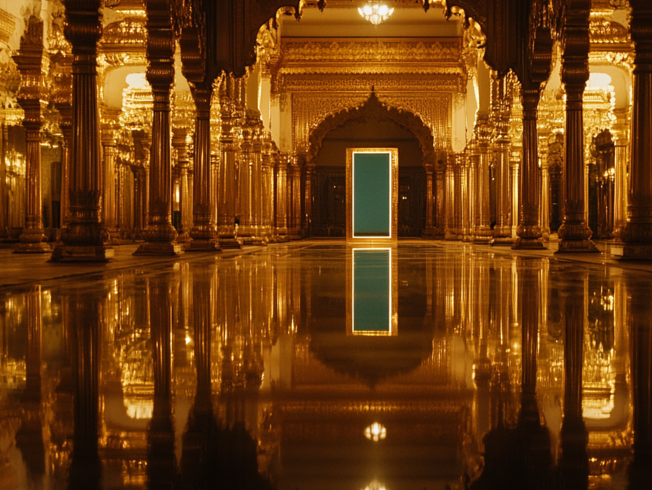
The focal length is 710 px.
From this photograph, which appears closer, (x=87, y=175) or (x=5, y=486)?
(x=5, y=486)

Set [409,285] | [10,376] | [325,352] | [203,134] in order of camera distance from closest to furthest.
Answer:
[10,376]
[325,352]
[409,285]
[203,134]

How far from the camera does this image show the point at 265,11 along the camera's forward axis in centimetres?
1244

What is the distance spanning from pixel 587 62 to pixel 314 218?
22.7m

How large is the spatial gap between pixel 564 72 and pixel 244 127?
858cm

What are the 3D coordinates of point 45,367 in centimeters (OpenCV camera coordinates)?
(-62, 27, 161)

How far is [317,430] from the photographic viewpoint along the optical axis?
1.02 meters

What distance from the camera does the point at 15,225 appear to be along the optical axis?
19316 mm

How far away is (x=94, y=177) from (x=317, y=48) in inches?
708

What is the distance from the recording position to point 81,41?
294 inches

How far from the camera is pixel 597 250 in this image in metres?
10.3

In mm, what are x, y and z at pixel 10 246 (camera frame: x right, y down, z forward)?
(-7414, 43, 17326)

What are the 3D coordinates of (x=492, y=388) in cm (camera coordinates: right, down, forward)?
(31, 26, 130)

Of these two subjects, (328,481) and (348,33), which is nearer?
(328,481)

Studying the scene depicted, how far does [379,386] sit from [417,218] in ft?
101

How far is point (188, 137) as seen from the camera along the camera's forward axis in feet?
73.2

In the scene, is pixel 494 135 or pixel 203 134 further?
pixel 494 135

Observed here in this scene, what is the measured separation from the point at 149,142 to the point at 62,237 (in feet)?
64.4

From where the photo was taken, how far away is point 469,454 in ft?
2.88

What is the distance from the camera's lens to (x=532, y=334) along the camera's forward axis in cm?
209

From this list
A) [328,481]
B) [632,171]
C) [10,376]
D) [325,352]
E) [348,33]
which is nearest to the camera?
[328,481]

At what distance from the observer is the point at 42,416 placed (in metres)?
1.14

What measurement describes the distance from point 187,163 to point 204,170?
31.3 feet
